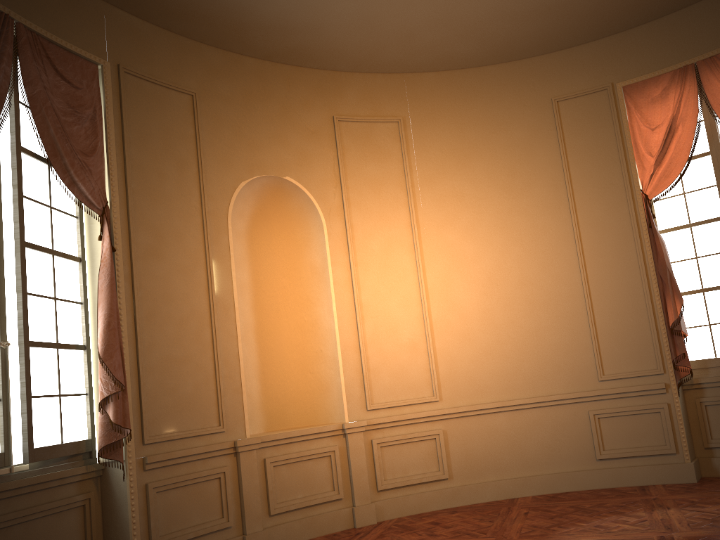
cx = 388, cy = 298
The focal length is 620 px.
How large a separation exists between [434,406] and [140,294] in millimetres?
2789

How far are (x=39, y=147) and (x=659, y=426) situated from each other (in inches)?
214

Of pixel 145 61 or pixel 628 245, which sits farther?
pixel 628 245

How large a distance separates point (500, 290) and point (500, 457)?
1588 mm

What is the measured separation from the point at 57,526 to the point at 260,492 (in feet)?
4.96

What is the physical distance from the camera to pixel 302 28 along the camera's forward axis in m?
5.34

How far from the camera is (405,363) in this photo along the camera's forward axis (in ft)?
19.1

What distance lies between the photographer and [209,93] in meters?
5.33

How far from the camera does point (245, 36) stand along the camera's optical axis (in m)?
5.37

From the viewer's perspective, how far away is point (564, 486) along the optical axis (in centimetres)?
576

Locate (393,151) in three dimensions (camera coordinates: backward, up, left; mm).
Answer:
(-6162, 1455, -45)

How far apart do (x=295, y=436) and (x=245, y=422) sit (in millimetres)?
471

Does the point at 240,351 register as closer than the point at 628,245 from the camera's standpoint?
Yes

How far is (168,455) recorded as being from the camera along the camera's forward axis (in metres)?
4.40

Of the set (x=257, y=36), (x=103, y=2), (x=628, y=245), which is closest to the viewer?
(x=103, y=2)

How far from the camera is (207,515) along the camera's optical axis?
4613mm

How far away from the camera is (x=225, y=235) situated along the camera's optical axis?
518 cm

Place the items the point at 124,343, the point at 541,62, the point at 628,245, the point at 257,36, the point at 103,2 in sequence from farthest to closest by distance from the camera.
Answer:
the point at 541,62 → the point at 628,245 → the point at 257,36 → the point at 103,2 → the point at 124,343

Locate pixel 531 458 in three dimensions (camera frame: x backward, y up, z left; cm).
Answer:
(-584, -150, -134)

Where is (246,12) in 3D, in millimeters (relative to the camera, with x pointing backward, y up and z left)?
(-5029, 2311, 1148)

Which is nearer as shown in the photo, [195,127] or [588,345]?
[195,127]

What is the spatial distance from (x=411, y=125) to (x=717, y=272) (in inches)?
126

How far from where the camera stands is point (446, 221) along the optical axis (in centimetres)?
615
